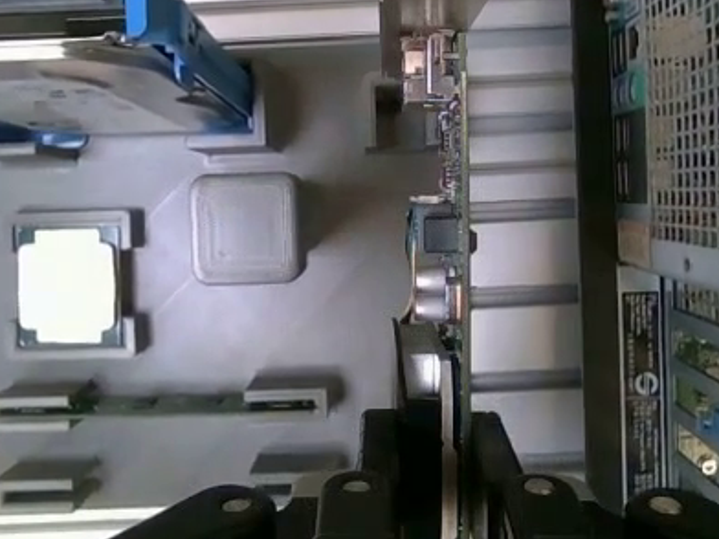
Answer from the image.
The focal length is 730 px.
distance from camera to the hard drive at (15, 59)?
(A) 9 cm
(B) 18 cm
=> B
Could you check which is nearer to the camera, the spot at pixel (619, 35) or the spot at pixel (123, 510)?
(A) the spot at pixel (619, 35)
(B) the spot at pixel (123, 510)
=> A
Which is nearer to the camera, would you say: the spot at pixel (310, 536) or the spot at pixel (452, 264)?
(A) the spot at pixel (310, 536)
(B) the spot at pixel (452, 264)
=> A
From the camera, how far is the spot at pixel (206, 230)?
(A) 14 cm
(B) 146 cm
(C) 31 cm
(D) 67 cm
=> C
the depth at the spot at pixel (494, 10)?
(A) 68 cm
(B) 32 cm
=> B
